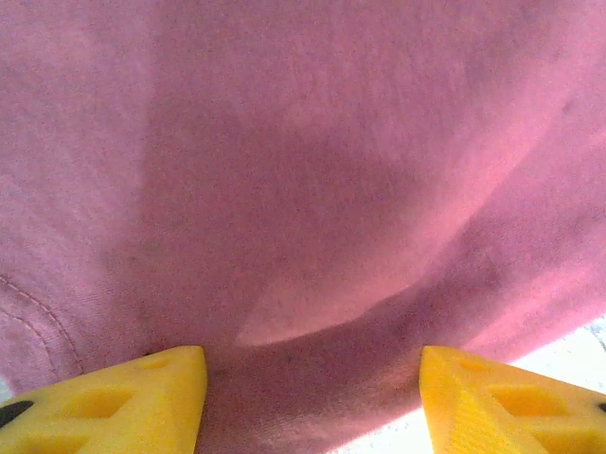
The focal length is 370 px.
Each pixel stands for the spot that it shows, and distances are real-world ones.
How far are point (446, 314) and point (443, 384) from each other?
0.024 m

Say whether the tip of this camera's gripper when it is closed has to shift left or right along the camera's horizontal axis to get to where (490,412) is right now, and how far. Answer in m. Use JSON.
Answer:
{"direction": "right", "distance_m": 0.028}

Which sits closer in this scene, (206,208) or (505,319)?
(206,208)

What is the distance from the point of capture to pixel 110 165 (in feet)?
0.254

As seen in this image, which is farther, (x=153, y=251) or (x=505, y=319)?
(x=505, y=319)

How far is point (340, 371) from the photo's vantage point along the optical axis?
0.097 m

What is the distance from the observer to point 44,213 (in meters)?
0.075

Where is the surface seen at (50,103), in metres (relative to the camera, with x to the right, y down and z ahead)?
(-0.049, -0.024, 0.070)

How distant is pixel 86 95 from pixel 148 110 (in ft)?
0.037

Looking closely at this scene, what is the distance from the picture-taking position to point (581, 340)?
14.2cm

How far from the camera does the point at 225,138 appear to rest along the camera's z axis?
81 millimetres

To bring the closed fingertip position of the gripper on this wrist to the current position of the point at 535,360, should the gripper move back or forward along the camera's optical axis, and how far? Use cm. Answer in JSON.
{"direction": "forward", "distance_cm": 4.4}

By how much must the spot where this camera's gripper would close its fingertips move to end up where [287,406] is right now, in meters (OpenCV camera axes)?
(-0.007, 0.011, 0.003)

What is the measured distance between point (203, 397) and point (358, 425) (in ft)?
0.135

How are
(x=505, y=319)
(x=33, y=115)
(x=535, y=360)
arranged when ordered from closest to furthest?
(x=33, y=115) → (x=505, y=319) → (x=535, y=360)

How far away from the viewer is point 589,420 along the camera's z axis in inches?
2.27

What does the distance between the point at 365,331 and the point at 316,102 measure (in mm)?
59

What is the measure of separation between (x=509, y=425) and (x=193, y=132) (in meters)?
0.079

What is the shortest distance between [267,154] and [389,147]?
1.10 inches

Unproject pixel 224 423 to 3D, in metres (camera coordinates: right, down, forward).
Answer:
(-0.021, 0.050, 0.093)

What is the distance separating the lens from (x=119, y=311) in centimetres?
8.2

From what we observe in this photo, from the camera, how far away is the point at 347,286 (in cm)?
9.1

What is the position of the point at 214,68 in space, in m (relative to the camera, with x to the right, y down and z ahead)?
(-0.019, -0.032, 0.075)

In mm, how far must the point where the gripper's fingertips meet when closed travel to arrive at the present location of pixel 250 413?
20

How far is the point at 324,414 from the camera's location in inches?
3.79

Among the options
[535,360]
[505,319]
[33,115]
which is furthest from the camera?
[535,360]

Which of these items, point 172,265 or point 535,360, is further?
point 535,360
